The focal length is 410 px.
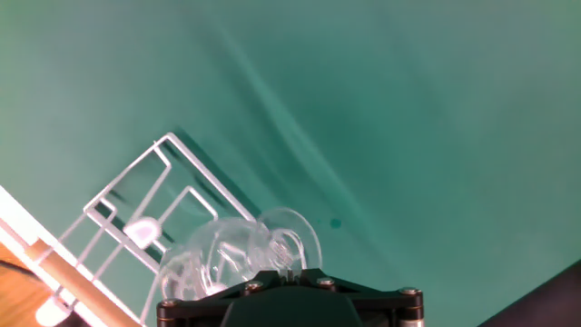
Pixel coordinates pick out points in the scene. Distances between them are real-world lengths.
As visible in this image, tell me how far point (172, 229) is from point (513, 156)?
16.03 inches

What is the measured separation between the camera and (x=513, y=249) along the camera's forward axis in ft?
1.705

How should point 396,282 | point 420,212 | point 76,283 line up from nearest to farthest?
point 76,283 < point 420,212 < point 396,282

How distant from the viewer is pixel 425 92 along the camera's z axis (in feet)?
1.451

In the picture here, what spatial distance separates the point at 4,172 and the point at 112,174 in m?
0.118

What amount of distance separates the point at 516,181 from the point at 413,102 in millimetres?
162

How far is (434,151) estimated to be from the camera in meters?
0.468

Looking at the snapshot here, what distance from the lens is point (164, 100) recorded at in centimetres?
43.7

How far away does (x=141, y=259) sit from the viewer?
0.498 meters

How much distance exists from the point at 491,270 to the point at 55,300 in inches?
19.29

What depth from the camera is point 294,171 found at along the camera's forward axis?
47.1 cm

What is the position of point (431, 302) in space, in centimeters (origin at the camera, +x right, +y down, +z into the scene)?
(18.2, 17.5, 54.5)

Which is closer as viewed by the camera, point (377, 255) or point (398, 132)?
point (398, 132)

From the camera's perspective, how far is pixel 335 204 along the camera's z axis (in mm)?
488

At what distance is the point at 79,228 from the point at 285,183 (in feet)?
0.813

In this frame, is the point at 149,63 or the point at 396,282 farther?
the point at 396,282

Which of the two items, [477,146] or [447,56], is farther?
[477,146]

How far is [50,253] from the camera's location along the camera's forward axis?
29.2 cm

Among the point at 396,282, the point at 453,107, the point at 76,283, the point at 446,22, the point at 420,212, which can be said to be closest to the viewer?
the point at 76,283

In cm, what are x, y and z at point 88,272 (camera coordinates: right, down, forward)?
(-25.4, 12.8, 50.9)

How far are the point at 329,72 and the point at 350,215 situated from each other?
0.568 ft

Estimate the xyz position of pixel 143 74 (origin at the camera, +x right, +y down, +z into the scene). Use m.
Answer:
(-0.155, -0.099, 0.426)

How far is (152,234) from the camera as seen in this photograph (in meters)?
0.317
